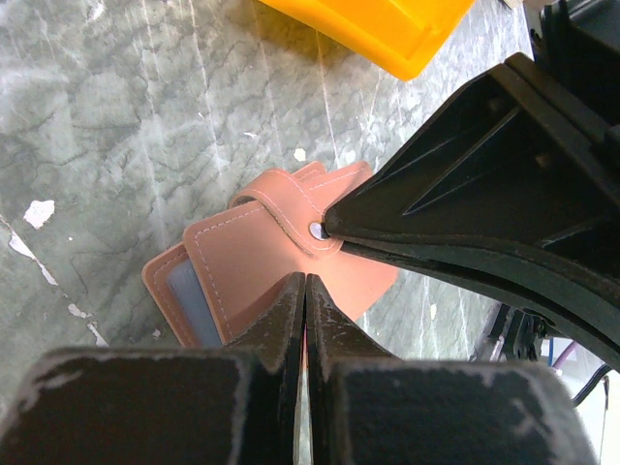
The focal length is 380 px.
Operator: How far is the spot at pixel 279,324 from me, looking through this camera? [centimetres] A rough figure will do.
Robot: 9 centimetres
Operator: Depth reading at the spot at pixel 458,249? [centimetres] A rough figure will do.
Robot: 10 centimetres
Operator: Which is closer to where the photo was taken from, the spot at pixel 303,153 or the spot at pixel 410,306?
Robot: the spot at pixel 303,153
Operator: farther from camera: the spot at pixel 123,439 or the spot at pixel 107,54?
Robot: the spot at pixel 107,54
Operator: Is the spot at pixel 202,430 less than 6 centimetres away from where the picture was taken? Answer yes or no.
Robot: yes
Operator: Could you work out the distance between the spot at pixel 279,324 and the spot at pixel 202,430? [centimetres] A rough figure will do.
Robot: 6 centimetres
